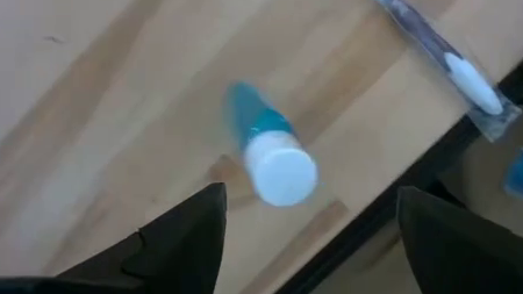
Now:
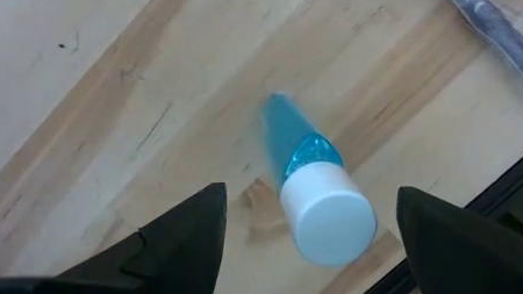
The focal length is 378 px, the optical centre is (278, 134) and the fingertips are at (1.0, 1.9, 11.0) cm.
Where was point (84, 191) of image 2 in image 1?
[70, 167]
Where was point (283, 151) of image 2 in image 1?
[245, 126]
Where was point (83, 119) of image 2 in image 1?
[69, 103]
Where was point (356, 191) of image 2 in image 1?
[300, 148]
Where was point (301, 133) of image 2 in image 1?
[262, 111]
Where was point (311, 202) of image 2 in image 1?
[264, 157]
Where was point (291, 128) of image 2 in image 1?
[253, 108]
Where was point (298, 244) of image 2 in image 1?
[258, 194]
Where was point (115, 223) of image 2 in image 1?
[100, 194]
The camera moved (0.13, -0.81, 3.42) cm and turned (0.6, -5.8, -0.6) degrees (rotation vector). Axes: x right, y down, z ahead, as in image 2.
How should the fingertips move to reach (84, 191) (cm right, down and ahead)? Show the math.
Same point in image 1: (70, 167)
Lens distortion: small
With the camera's turn undone = (70, 167) rotated by (-0.6, 5.8, 0.6) degrees = (117, 167)
Parallax in x = 117 - 84 = 33 px
Pixels from centre = 117 - 278 = -161 px
Depth = (focal length × move right - pixels from centre × move ahead) / parallax = (378 × 0.13 - (-161) × 3.42) / 33 = (49.14 - (-550.62)) / 33 = 599.76 / 33 = 18.2 cm
Right of the camera ≈ -9.5 cm
Down from the camera ≈ 2.7 cm
From the fingertips = (right, down, depth) - fingertips = (-9.5, 2.7, 18.2) - (1.0, 1.9, 11.0) = (-10.5, 0.8, 7.2) cm
Between the fingers? no
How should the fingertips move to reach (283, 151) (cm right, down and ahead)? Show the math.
Same point in image 1: (245, 126)
Lens distortion: small
With the camera's turn undone = (245, 126) rotated by (-0.6, 5.8, 0.6) degrees = (283, 130)
Parallax in y = 130 - 151 = -21 px
Pixels from centre = 130 - 134 = -4 px
Depth = (focal length × move down - pixels from centre × move ahead) / parallax = (378 × (-0.81) - (-4) × 3.42) / (-21) = (-306.18 - (-13.68)) / (-21) = -292.5 / (-21) = 13.9 cm
Right of the camera = (x - centre x) × depth / focal length = (283 - 278) × 13.9 / 378 = 0.2 cm
Down from the camera = (y - centre y) × depth / focal length = (151 - 134) × 13.9 / 378 = 0.6 cm
From the fingertips = (right, down, depth) - fingertips = (0.2, 0.6, 13.9) - (1.0, 1.9, 11.0) = (-0.8, -1.3, 2.9) cm
Between the fingers? no
